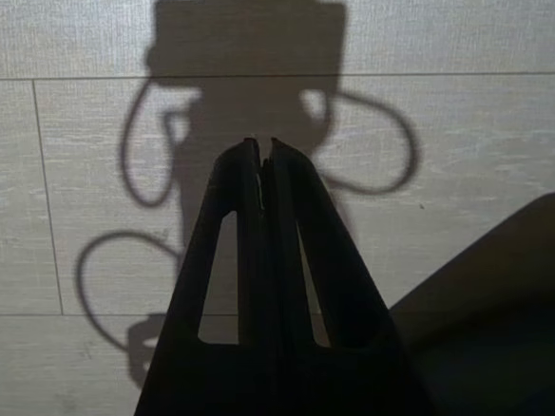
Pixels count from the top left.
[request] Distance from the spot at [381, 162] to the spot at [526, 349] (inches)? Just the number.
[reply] 7
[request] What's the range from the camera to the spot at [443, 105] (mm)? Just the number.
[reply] 450
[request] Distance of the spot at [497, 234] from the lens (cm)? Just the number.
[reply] 50
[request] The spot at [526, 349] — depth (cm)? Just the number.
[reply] 48
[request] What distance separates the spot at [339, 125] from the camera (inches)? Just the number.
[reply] 18
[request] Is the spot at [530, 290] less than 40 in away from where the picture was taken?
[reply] Yep.
